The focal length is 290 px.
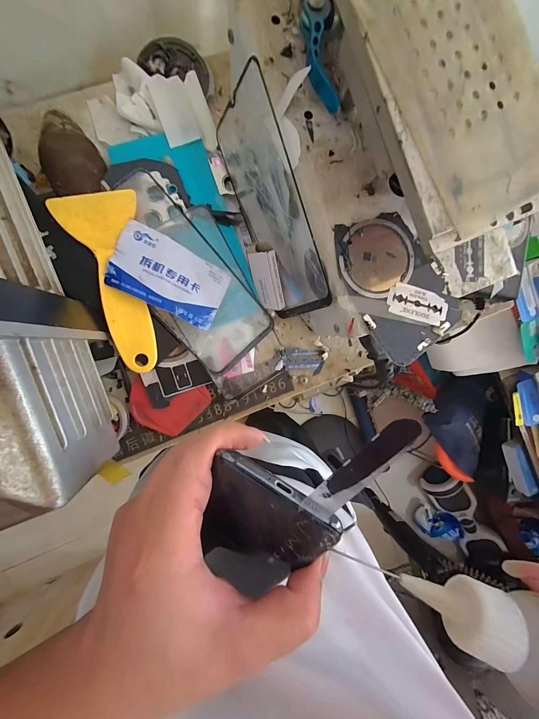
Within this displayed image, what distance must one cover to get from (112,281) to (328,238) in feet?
0.521

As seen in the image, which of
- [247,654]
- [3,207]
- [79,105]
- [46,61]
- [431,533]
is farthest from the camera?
[431,533]

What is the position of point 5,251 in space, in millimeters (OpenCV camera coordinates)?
(-134, -55, 146)

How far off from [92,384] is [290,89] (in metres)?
0.224

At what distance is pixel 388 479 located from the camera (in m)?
1.514

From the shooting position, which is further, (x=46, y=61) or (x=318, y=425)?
(x=318, y=425)

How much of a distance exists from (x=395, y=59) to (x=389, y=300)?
121 millimetres

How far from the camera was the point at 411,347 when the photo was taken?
20.1cm

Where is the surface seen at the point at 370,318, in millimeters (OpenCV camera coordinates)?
(68, -28, 195)

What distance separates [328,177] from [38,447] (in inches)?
8.76

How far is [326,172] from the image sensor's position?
0.624ft

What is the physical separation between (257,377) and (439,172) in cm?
19.3

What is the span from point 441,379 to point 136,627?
1.101m

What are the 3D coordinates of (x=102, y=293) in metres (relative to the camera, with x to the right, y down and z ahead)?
(-0.126, -0.050, 0.217)

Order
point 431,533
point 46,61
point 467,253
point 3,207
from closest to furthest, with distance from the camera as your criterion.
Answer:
1. point 3,207
2. point 467,253
3. point 46,61
4. point 431,533

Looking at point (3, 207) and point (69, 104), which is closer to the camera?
point (3, 207)

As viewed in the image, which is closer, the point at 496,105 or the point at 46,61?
the point at 496,105

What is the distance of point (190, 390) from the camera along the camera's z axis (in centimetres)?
25.6

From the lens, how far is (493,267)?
208 millimetres

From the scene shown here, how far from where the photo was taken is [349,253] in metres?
0.194

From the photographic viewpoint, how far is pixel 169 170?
23.1 centimetres

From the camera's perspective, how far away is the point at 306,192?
191mm

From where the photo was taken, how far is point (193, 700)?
0.125 m
